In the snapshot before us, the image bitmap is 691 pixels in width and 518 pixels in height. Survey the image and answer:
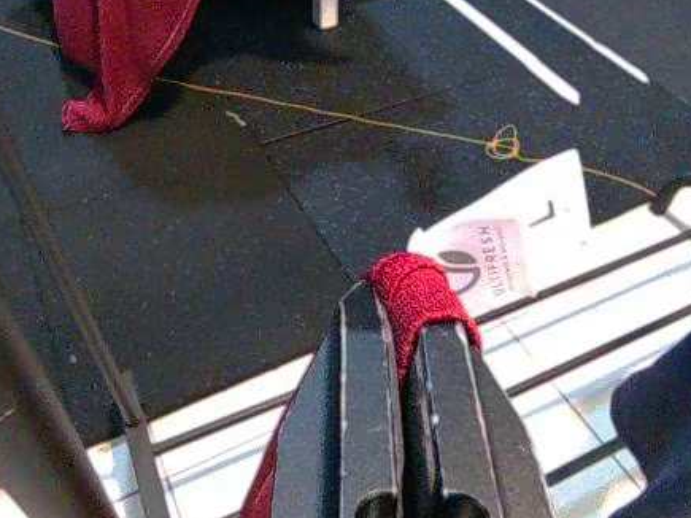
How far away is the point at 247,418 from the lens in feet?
2.58

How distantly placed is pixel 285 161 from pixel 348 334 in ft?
3.83

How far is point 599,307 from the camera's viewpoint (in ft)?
3.46

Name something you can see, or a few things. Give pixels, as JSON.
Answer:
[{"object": "white label", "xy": [483, 258]}]

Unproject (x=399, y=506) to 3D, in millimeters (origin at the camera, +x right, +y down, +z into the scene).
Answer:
(6, 26, 70)

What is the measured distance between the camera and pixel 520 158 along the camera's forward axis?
126.7cm

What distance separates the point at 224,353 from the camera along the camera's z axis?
3.139ft

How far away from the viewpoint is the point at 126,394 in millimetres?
708

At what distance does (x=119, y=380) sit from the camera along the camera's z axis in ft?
2.25

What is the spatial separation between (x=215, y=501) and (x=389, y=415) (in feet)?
2.67

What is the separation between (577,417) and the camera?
36.73 inches

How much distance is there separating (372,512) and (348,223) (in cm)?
107.1

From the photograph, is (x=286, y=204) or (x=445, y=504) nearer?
(x=445, y=504)

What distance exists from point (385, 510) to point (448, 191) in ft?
3.79

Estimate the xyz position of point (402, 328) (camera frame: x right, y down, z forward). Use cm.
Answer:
(0.8, 0.9, 8.7)

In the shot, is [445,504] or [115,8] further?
[115,8]

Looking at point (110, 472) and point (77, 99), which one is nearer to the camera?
point (110, 472)

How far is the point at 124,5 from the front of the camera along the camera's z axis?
1.10 m
